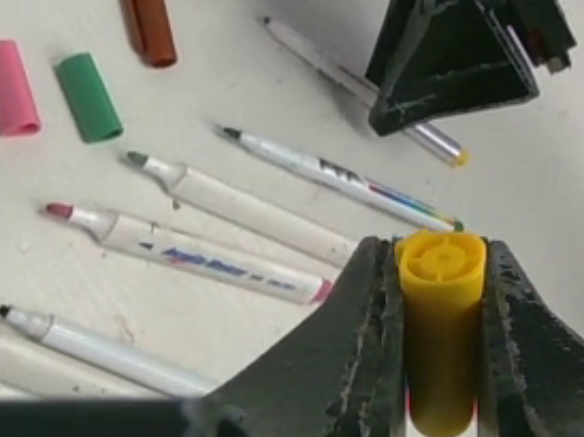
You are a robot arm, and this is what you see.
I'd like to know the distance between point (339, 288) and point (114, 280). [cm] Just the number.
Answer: 19.0
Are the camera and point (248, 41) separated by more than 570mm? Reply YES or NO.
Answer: NO
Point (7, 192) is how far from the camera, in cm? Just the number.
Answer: 28.3
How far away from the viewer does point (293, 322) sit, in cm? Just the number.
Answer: 33.4
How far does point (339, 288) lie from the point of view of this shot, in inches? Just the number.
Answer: 4.6
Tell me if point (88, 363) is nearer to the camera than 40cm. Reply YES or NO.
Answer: YES
